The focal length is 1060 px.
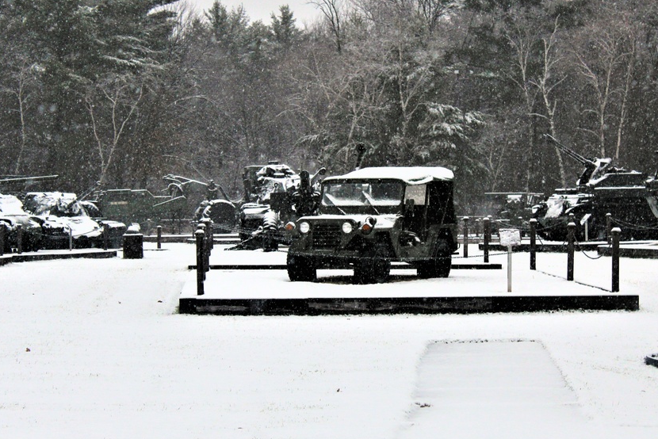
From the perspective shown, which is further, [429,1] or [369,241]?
[429,1]

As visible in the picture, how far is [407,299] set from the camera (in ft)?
47.1

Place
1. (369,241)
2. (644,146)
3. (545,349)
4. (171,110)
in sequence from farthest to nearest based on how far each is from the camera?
(171,110) → (644,146) → (369,241) → (545,349)

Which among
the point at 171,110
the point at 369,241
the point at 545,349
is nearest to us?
the point at 545,349

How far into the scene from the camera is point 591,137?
52.7 m

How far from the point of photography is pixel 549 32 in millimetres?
53112

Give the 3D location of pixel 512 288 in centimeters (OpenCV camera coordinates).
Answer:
(273, 103, 1571)

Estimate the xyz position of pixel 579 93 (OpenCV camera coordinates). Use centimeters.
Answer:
(1299, -655, 5440)

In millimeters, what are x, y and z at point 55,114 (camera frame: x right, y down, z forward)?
(-13592, -5215, 52620)

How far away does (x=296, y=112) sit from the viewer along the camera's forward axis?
204 ft

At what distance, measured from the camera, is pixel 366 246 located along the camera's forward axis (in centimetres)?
1680

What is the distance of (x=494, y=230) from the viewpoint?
4271 cm

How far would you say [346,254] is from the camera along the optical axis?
16.8 meters

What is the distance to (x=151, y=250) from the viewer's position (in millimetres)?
33249

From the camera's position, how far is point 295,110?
6093 centimetres

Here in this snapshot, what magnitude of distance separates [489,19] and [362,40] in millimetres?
7122

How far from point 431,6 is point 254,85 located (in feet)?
53.3

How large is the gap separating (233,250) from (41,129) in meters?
25.4

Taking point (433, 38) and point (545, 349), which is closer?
point (545, 349)

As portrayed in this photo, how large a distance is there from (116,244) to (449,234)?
17449mm

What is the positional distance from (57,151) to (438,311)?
40.8m

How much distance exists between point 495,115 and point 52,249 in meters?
29.2
